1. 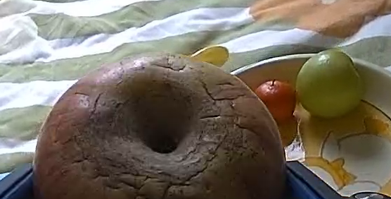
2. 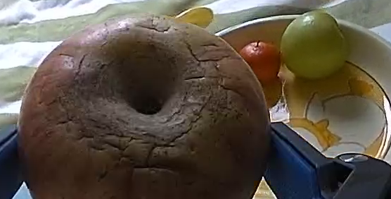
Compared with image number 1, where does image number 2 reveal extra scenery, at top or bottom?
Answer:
bottom
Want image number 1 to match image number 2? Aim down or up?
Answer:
down
